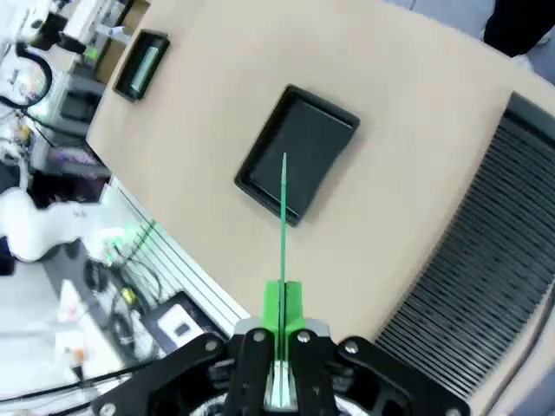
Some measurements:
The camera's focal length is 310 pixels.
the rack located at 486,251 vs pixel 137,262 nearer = the rack located at 486,251
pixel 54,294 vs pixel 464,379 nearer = pixel 464,379
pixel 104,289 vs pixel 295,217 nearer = pixel 295,217
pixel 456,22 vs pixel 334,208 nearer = pixel 334,208
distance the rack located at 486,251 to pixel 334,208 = 23.3 cm
